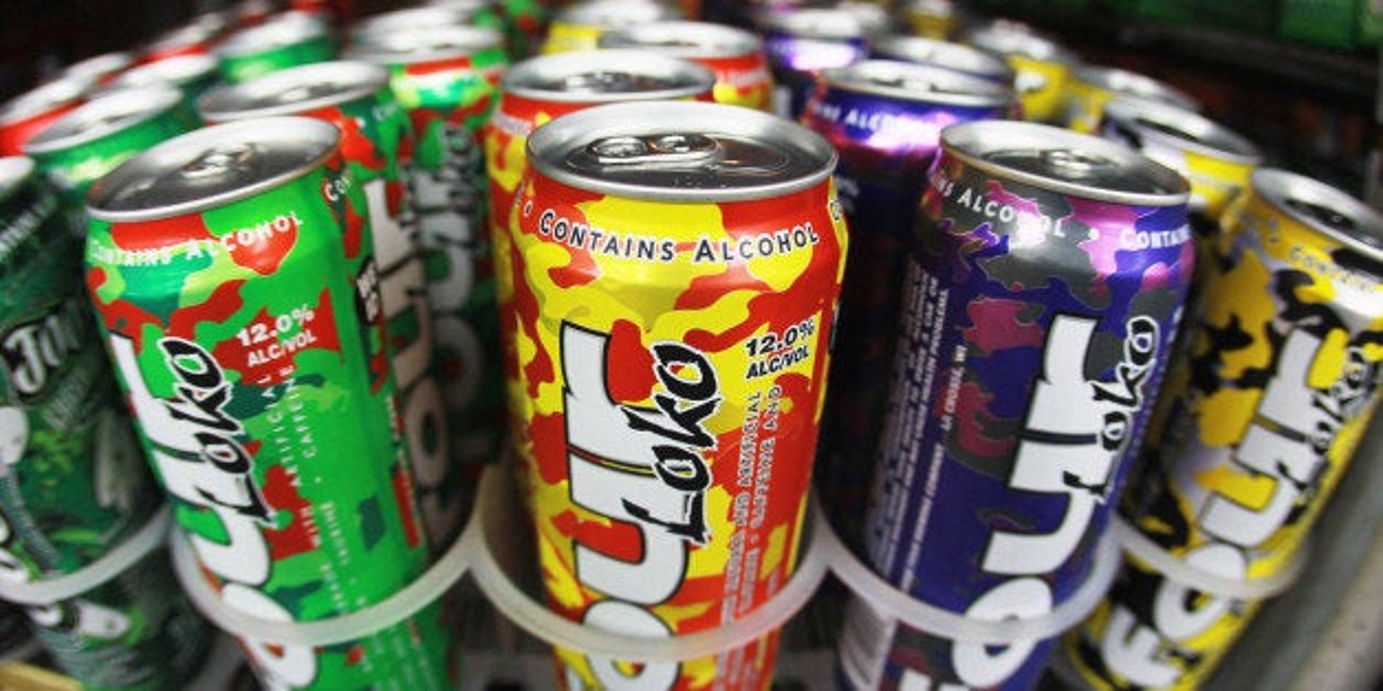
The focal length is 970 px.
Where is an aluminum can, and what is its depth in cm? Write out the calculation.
Position in the image: (395, 247)
Edge pixels: (320, 62), (452, 538)
Span in pixels = √((452 - 320)² + (538 - 62)²) = 494 px
True span ≈ 13.4 cm
Distance from the camera = focal length · true span / span in pixels = 970 · 13.4 / 494 = 26.3 cm
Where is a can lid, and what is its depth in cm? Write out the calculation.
Position in the image: (681, 152)
Edge pixels: (529, 146), (835, 157)
Span in pixels = √((835 - 529)² + (157 - 146)²) = 306 px
True span ≈ 6.9 cm
Distance from the camera = focal length · true span / span in pixels = 970 · 6.9 / 306 = 21.9 cm
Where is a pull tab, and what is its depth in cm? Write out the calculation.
Position in the image: (655, 150)
Edge pixels: (586, 150), (719, 148)
Span in pixels = √((719 - 586)² + (150 - 148)²) = 133 px
True span ≈ 3.0 cm
Distance from the camera = focal length · true span / span in pixels = 970 · 3.0 / 133 = 21.9 cm
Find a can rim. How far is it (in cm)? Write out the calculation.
Position in the image: (677, 126)
Edge pixels: (527, 141), (837, 155)
Span in pixels = √((837 - 527)² + (155 - 141)²) = 310 px
True span ≈ 7.3 cm
Distance from the camera = focal length · true span / span in pixels = 970 · 7.3 / 310 = 22.8 cm
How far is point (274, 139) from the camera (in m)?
0.231
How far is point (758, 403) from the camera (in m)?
0.198
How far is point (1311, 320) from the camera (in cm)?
21.8
